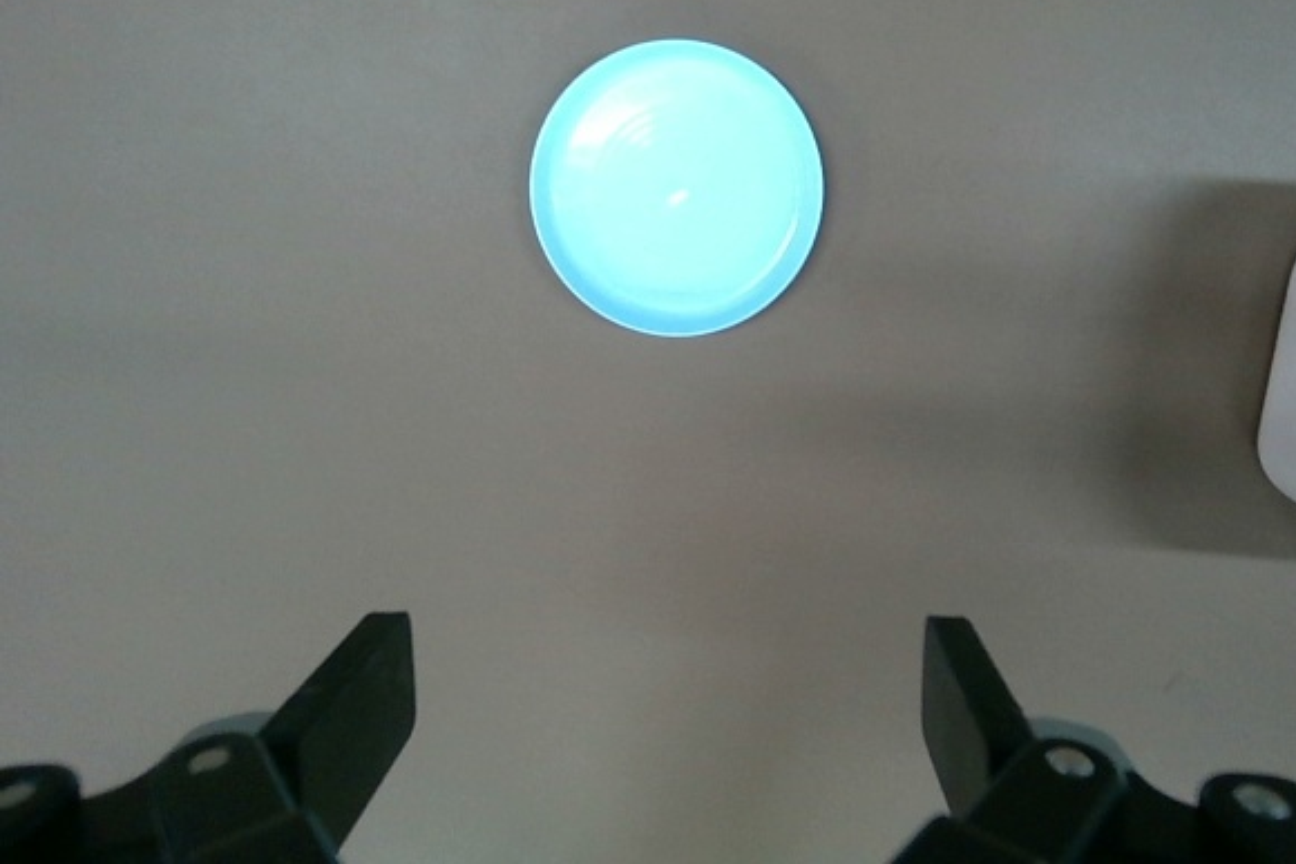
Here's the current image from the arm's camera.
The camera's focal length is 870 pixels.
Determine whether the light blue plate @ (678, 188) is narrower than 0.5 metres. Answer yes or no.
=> yes
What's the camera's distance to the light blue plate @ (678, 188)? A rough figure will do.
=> about 56 centimetres
